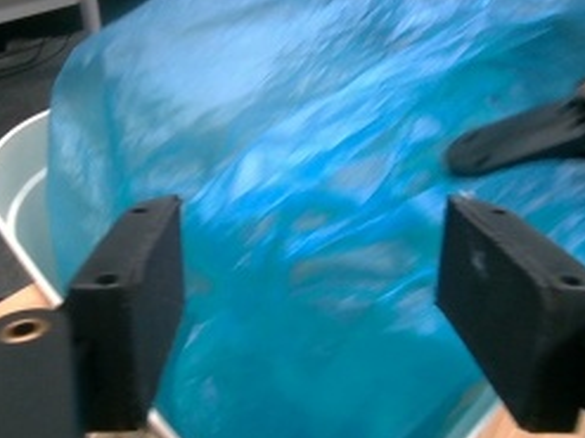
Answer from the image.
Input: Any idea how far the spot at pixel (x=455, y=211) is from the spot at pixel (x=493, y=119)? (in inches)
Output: Approximately 3.5 in.
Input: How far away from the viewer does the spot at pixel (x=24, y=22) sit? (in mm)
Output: The spot at pixel (x=24, y=22) sits about 1902 mm away.
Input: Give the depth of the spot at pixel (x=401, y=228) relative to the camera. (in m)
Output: Somewhere near 0.155 m.
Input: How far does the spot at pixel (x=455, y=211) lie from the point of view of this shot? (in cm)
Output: Depth: 9.9 cm.
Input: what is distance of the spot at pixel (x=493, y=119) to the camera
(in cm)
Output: 17.3 cm, roughly.
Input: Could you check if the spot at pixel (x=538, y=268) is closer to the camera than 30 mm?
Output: no
